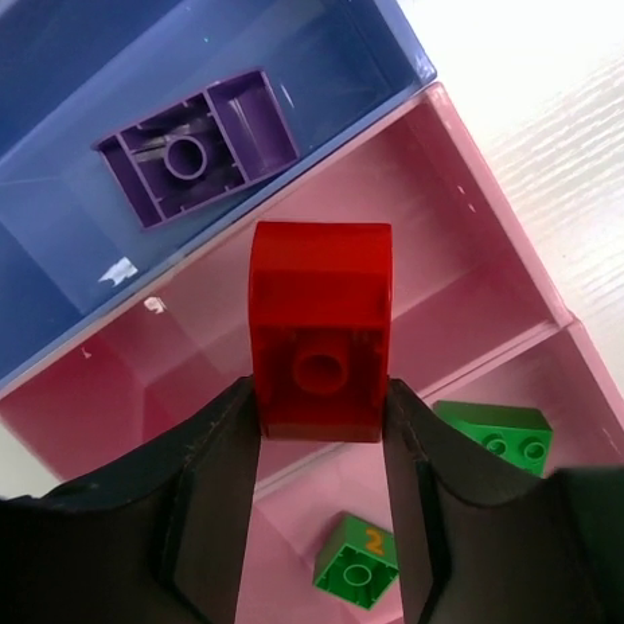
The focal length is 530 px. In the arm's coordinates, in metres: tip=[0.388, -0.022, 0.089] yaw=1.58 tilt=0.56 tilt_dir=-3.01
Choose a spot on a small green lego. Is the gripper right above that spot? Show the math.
Small green lego: pixel (355, 564)
Going straight down, the gripper lands at: (320, 389)
Error right in the image ~ 0.007 m
Error up in the image ~ -0.116 m
Image right, in the arm's axes = (cos(yaw), sin(yaw)) = (cos(1.58), sin(1.58)) = (-0.009, 1.000)
Image up, in the arm's axes = (-sin(yaw), cos(yaw)) = (-1.000, -0.009)
Move = error right * image right + error up * image up = 0.007 * (-0.009, 1.000) + (-0.116) * (-1.000, -0.009) = (0.116, 0.008) m
New position = tip + move = (0.388, -0.022) + (0.116, 0.008) = (0.504, -0.014) m
Length of the move = sqrt(0.116**2 + 0.008**2) = 0.116 m
Lined up (within 0.02 m)? 0.116 >= 0.02, so no
